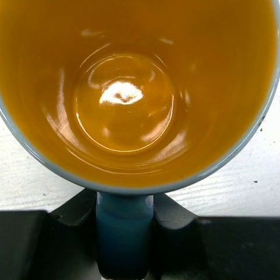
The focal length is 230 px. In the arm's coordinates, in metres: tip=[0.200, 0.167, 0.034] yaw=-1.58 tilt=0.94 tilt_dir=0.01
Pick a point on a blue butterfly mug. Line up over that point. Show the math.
Blue butterfly mug: at (126, 93)
Spot straight below the gripper: (123, 171)
Error right in the image ≈ 0.003 m
Error up in the image ≈ 0.047 m
Image right, in the arm's axes = (cos(yaw), sin(yaw)) = (cos(-1.58), sin(-1.58)) = (-0.009, -1.000)
Image up, in the arm's axes = (-sin(yaw), cos(yaw)) = (1.000, -0.009)
Move = error right * image right + error up * image up = 0.003 * (-0.009, -1.000) + 0.047 * (1.000, -0.009) = (0.047, -0.003) m
Goal = tip + move = (0.200, 0.167) + (0.047, -0.003) = (0.247, 0.164) m
Length of the move = sqrt(0.047^2 + (-0.003)^2) = 0.047 m
Already lined up (within 0.02 m)? 0.047 >= 0.02, so no
